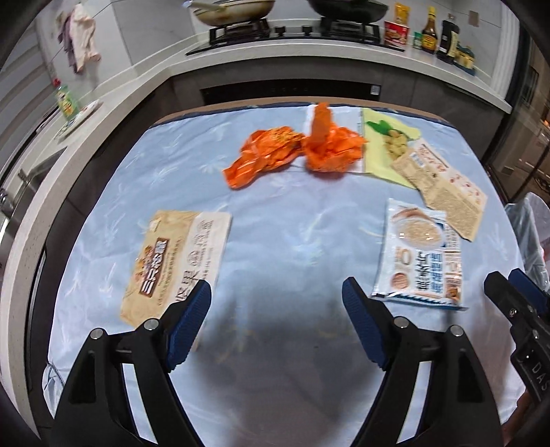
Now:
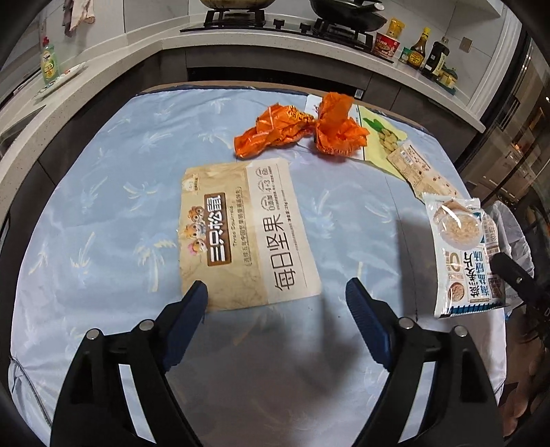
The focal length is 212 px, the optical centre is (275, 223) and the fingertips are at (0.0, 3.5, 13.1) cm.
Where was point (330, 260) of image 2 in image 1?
[313, 288]
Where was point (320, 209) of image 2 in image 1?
[307, 236]
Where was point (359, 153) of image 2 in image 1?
[358, 166]
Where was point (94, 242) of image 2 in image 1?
[115, 271]
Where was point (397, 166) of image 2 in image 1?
[405, 173]
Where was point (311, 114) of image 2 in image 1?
[302, 131]
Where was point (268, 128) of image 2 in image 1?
[253, 157]
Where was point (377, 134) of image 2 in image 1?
[381, 138]
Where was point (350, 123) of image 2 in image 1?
[338, 136]
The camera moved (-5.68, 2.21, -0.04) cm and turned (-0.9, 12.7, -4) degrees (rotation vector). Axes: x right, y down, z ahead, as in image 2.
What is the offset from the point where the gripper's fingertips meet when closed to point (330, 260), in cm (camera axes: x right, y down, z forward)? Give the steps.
In image 1: (313, 288)
Lens distortion: small
Without the rotation = (313, 288) rotated by (0.9, -12.7, 4) degrees = (261, 284)
Shift in x = 261 − 330 = -69 px
Pixels from centre = 261 − 275 = -14 px
Depth = (focal length × move right − pixels from centre × move ahead) / shift = (212 × (-5.68) − (-14) × (-0.04)) / (-69) = (-1204.16 − 0.56) / (-69) = -1204.72 / (-69) = 17.5 cm
Right of the camera ≈ 4.7 cm
Down from the camera ≈ 3.2 cm
From the fingertips = (right, down, depth) − fingertips = (4.7, 3.2, 17.5) − (0.0, 3.5, 13.1) = (4.7, -0.3, 4.4) cm
If I closed now, would that point be between the fingertips? no
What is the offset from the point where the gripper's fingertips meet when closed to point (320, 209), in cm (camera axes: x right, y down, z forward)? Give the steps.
In image 1: (307, 236)
Lens distortion: small
Without the rotation = (307, 236) rotated by (0.9, -12.7, 4) degrees = (259, 233)
Shift in x = 259 − 320 = -61 px
Pixels from centre = 259 − 275 = -16 px
Depth = (focal length × move right − pixels from centre × move ahead) / shift = (212 × (-5.68) − (-16) × (-0.04)) / (-61) = (-1204.16 − 0.64) / (-61) = -1204.8 / (-61) = 19.8 cm
Right of the camera = (x − centre x) × depth / focal length = (320 − 275) × 19.8 / 212 = 4.2 cm
Down from the camera = (y − centre y) × depth / focal length = (209 − 223) × 19.8 / 212 = -1.3 cm
From the fingertips = (right, down, depth) − fingertips = (4.2, -1.3, 19.8) − (0.0, 3.5, 13.1) = (4.2, -4.8, 6.7) cm
If I closed now, would that point be between the fingertips? no
